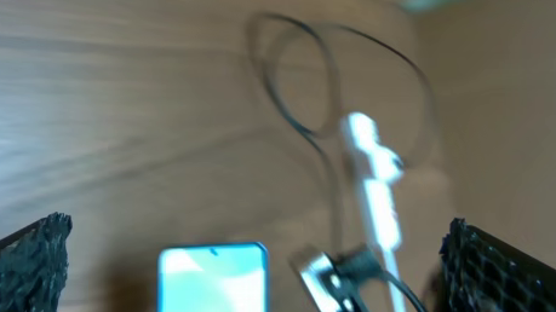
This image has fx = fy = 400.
| fingertip-to-phone lateral offset | 35 mm to the left |
| TCP advance needed to reach the phone | 121 mm |
